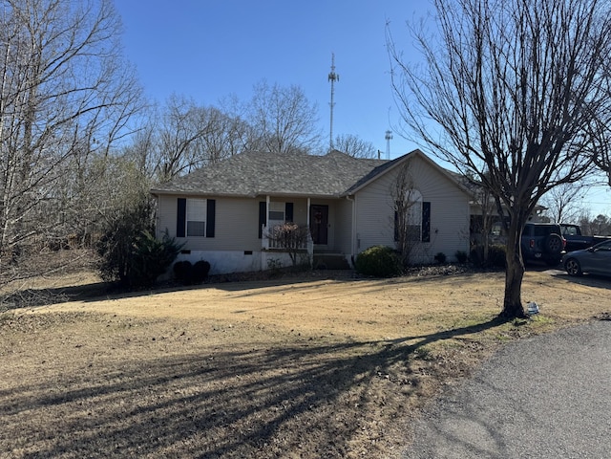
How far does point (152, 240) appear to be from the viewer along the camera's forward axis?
1597 centimetres

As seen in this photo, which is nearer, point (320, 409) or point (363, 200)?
point (320, 409)

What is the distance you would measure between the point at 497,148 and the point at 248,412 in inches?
250

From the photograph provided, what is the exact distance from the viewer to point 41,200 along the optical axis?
7680mm

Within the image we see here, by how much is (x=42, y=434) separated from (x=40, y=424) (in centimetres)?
21

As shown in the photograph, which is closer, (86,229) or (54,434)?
(54,434)

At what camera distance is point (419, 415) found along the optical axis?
397cm

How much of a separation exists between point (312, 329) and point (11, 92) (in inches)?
250

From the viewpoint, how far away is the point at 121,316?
861 centimetres

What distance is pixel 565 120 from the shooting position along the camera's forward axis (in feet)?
23.2

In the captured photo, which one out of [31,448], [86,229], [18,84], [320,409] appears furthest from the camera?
[86,229]

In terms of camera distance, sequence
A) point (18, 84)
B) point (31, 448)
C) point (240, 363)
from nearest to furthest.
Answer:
point (31, 448)
point (240, 363)
point (18, 84)

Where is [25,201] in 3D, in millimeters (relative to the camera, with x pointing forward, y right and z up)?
(7477, -4845, 487)

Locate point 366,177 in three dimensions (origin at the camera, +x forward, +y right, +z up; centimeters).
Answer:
(1878, 263, 226)

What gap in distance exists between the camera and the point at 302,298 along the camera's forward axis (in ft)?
37.1

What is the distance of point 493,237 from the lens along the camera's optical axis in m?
20.7

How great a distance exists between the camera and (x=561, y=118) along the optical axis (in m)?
7.11

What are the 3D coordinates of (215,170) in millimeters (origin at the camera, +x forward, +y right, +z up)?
(19797, -4131, 2688)

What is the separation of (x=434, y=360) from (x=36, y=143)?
7.24 meters

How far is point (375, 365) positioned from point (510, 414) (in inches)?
63.5

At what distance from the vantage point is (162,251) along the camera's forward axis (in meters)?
16.1

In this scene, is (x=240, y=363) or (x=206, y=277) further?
(x=206, y=277)

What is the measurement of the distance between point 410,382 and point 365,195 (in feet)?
44.5
